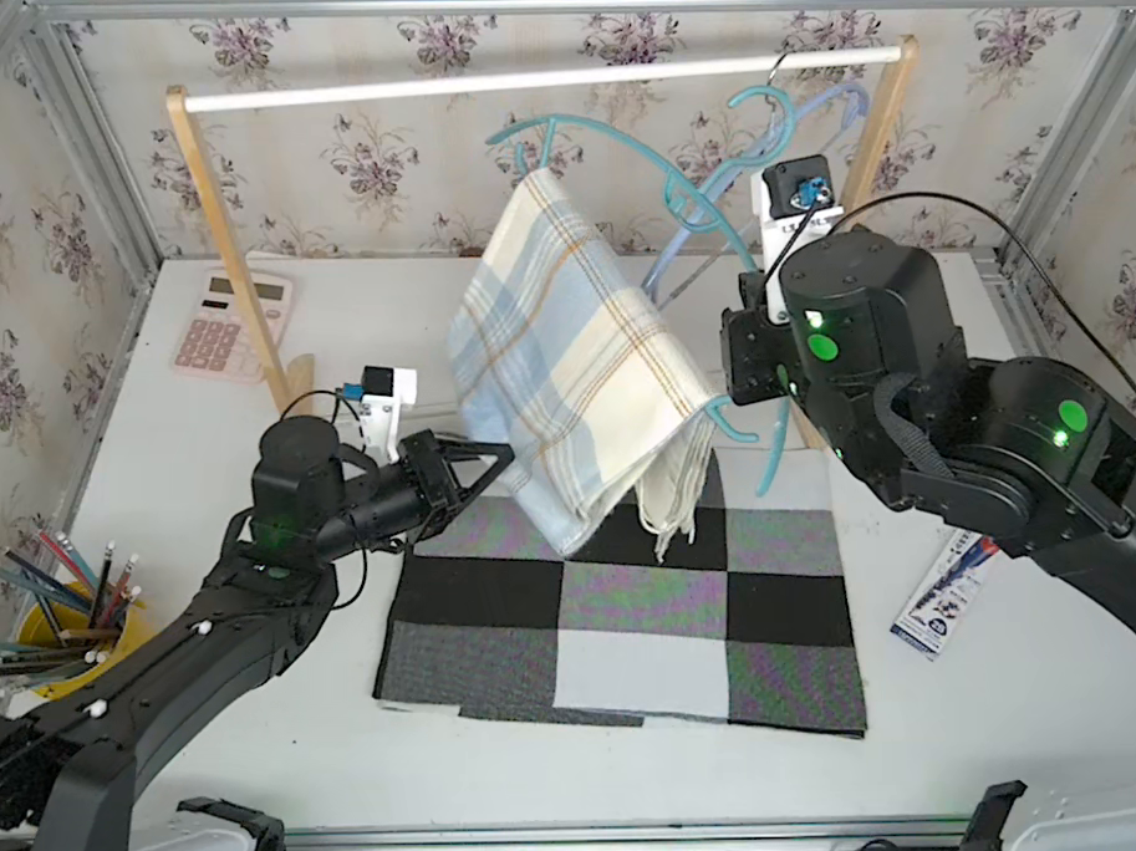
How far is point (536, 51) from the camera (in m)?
1.053
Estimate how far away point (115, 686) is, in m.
0.497
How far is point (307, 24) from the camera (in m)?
1.033
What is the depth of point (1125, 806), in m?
0.551
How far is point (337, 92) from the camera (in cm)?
72.7
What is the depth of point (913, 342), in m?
0.408
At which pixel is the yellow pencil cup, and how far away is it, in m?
(47, 612), 0.802 m
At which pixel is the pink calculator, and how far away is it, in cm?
(215, 340), 111.7 cm
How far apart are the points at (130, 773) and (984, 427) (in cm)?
43.2
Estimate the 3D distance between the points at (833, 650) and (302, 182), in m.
0.844
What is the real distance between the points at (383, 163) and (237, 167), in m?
0.189
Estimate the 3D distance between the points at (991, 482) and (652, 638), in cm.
55.3
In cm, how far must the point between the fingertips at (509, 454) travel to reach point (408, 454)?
11.0
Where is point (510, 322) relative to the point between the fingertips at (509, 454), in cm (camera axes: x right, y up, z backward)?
0.2, 11.6, 1.5
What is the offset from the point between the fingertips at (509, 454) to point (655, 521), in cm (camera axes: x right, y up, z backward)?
12.7, -5.6, 1.6
